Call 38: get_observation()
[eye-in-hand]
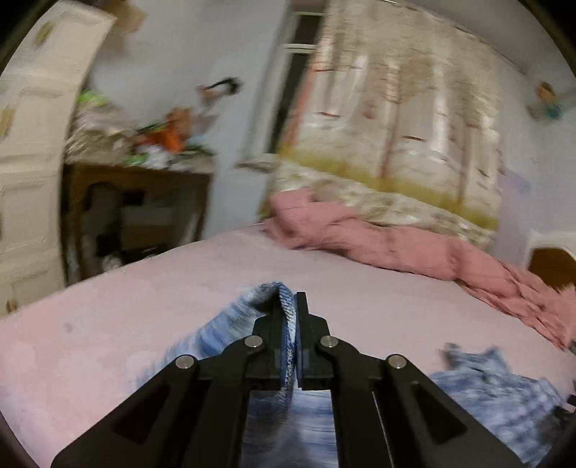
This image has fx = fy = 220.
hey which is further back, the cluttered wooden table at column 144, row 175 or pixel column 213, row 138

Pixel column 213, row 138.

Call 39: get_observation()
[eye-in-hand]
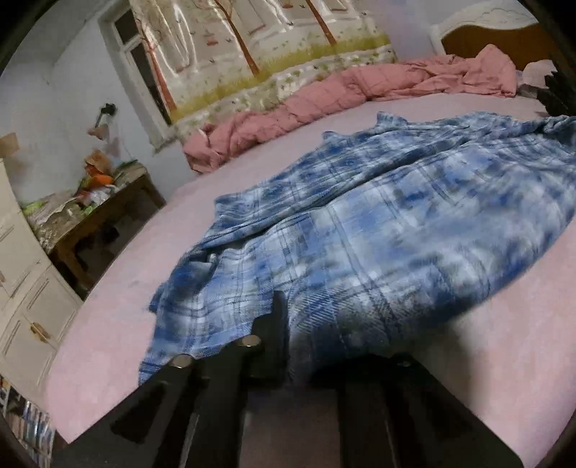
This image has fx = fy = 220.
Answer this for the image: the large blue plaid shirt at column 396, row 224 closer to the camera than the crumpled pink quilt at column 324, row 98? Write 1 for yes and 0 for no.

1

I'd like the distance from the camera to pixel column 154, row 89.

116.9cm.

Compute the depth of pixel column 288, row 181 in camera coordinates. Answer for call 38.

110.6cm.

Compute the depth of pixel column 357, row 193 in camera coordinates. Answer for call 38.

116.3cm.

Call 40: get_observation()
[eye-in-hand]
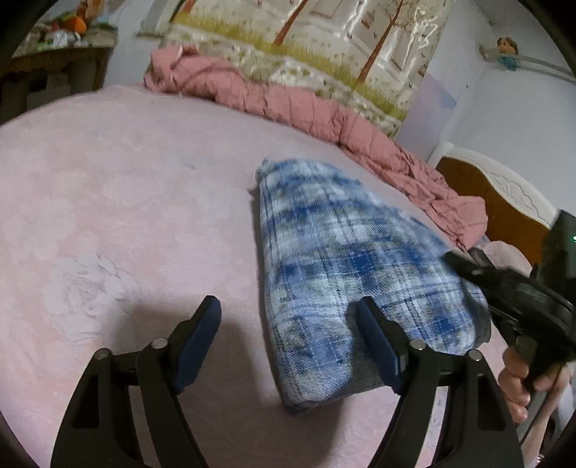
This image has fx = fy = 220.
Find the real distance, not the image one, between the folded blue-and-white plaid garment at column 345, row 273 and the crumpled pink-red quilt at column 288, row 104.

89.5cm.

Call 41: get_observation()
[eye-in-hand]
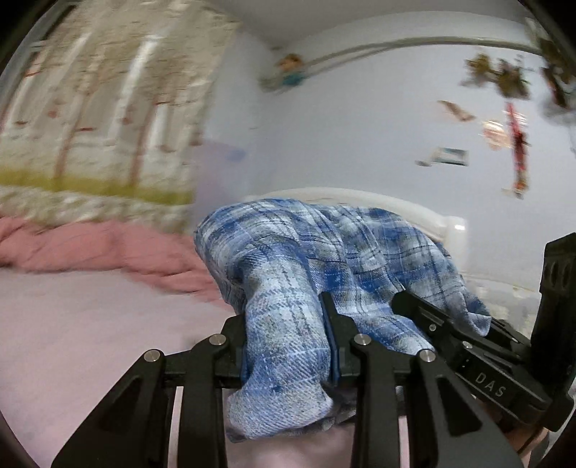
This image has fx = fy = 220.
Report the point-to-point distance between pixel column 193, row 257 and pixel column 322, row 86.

144.8cm.

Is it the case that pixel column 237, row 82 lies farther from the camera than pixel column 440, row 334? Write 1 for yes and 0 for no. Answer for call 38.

1

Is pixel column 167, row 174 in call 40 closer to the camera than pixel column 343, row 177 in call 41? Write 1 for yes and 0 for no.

1

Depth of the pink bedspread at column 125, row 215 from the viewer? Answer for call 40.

15.2cm.

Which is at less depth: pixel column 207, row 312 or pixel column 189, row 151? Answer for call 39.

Pixel column 207, row 312.

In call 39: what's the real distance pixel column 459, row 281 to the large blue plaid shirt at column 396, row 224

6.1cm.

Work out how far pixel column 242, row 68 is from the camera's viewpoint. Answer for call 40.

89.6cm.

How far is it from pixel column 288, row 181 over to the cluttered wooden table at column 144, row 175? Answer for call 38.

70.6cm.

